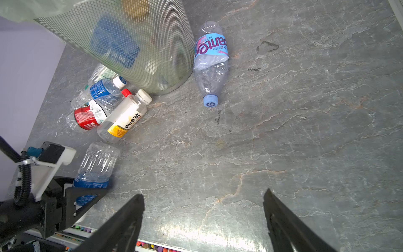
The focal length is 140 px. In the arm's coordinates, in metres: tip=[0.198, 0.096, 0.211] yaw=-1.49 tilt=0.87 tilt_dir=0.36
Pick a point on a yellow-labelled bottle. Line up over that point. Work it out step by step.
Yellow-labelled bottle: at (124, 117)
Spot straight below the gripper: (235, 185)
Error right in the image ≈ -0.256 m
Error up in the image ≈ 0.147 m
Image right, in the arm's axes = (cos(yaw), sin(yaw)) = (cos(-1.49), sin(-1.49)) = (0.081, -0.997)
Image up, in the arm's axes = (-sin(yaw), cos(yaw)) = (0.997, 0.081)
Move = error right × image right + error up × image up = -0.256 × (0.081, -0.997) + 0.147 × (0.997, 0.081) = (0.126, 0.267) m
New position = tip + move = (0.198, 0.096) + (0.126, 0.267) = (0.324, 0.363) m
Distance to move = √(0.126² + 0.267²) = 0.295 m
Lined up before the move (within 0.02 m)? 0.295 ≥ 0.02, so no
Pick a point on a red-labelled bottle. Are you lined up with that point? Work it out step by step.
Red-labelled bottle: at (87, 117)
Spot straight below the gripper: (235, 185)
Error right in the image ≈ -0.365 m
Error up in the image ≈ 0.155 m
Image right, in the arm's axes = (cos(yaw), sin(yaw)) = (cos(-1.49), sin(-1.49)) = (0.081, -0.997)
Image up, in the arm's axes = (-sin(yaw), cos(yaw)) = (0.997, 0.081)
Move = error right × image right + error up × image up = -0.365 × (0.081, -0.997) + 0.155 × (0.997, 0.081) = (0.125, 0.376) m
New position = tip + move = (0.198, 0.096) + (0.125, 0.376) = (0.323, 0.472) m
Distance to move = √(0.125² + 0.376²) = 0.396 m
Lined up (within 0.02 m)? 0.396 ≥ 0.02, so no
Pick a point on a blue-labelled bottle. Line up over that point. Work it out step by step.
Blue-labelled bottle: at (102, 89)
Spot straight below the gripper: (235, 185)
Error right in the image ≈ -0.342 m
Error up in the image ≈ 0.233 m
Image right, in the arm's axes = (cos(yaw), sin(yaw)) = (cos(-1.49), sin(-1.49)) = (0.081, -0.997)
Image up, in the arm's axes = (-sin(yaw), cos(yaw)) = (0.997, 0.081)
Move = error right × image right + error up × image up = -0.342 × (0.081, -0.997) + 0.233 × (0.997, 0.081) = (0.205, 0.360) m
New position = tip + move = (0.198, 0.096) + (0.205, 0.360) = (0.403, 0.456) m
Distance to move = √(0.205² + 0.360²) = 0.414 m
Lined up before the move (within 0.02 m)? 0.414 ≥ 0.02, so no
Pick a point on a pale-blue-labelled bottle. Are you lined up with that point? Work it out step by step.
Pale-blue-labelled bottle: at (210, 65)
Spot straight below the gripper: (235, 185)
Error right in the image ≈ -0.031 m
Error up in the image ≈ 0.239 m
Image right, in the arm's axes = (cos(yaw), sin(yaw)) = (cos(-1.49), sin(-1.49)) = (0.081, -0.997)
Image up, in the arm's axes = (-sin(yaw), cos(yaw)) = (0.997, 0.081)
Move = error right × image right + error up × image up = -0.031 × (0.081, -0.997) + 0.239 × (0.997, 0.081) = (0.236, 0.050) m
New position = tip + move = (0.198, 0.096) + (0.236, 0.050) = (0.434, 0.146) m
Distance to move = √(0.236² + 0.050²) = 0.241 m
Lined up (within 0.02 m)? 0.241 ≥ 0.02, so no
